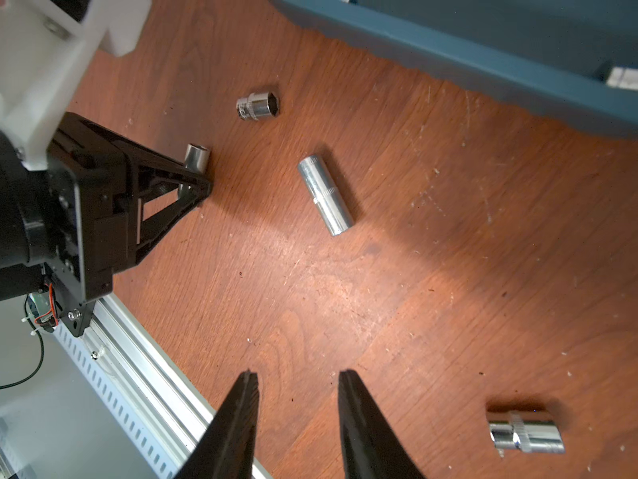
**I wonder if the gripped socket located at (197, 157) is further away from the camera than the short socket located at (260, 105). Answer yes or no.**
Yes

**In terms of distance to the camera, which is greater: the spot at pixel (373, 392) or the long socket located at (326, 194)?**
spot at pixel (373, 392)

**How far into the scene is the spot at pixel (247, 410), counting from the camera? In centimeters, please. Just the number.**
7.4

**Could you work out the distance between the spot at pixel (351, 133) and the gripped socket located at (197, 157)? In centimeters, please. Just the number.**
11.7

